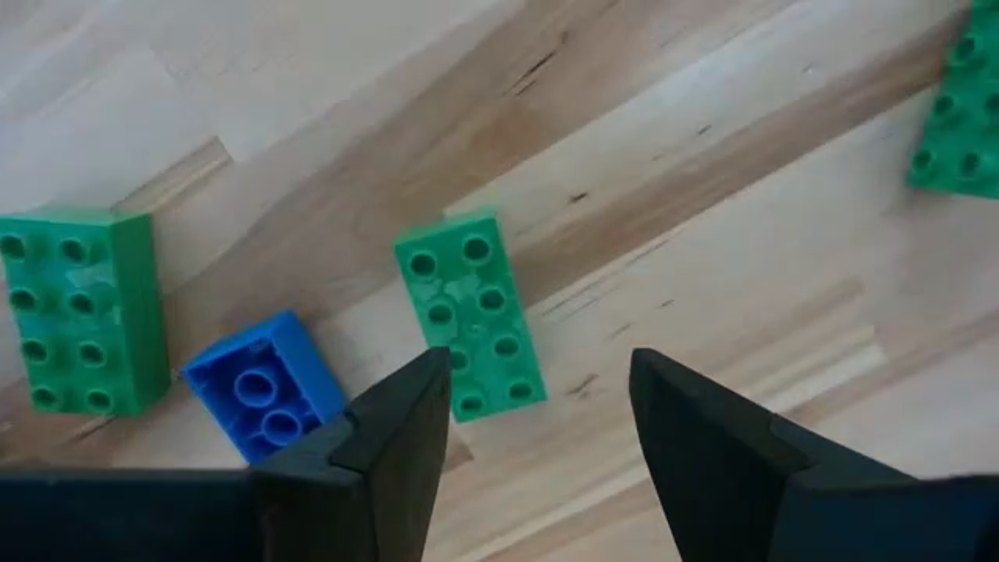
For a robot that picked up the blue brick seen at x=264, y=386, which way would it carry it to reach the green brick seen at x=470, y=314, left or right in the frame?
right
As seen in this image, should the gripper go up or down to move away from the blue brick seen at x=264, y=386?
up
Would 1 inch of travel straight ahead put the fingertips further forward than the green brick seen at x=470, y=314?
no
